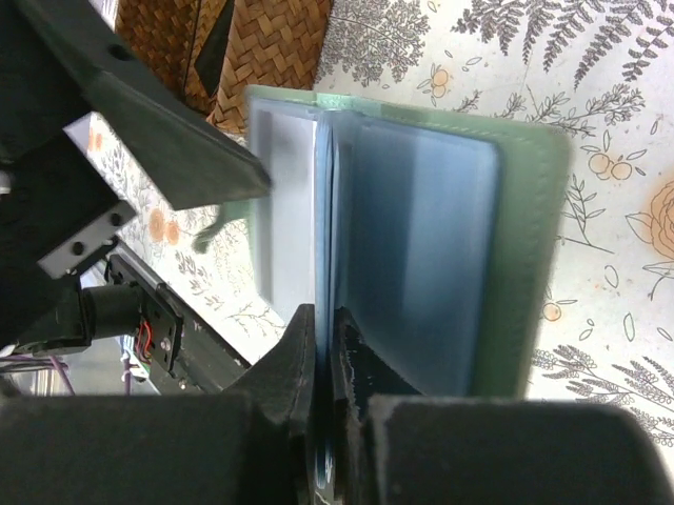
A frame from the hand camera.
Find the depth of the point at (608, 199). Give it in centimeters. Return JSON.
=> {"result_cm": 21.8}
what is the distance from camera to the point at (657, 385) minus the distance to the point at (8, 116)
Give it in centimeters. Return JSON.
=> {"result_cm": 4.4}
Where along the depth axis is the point at (583, 357), counting from the camera? Give it in centimeters. Return JSON.
=> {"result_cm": 22.7}
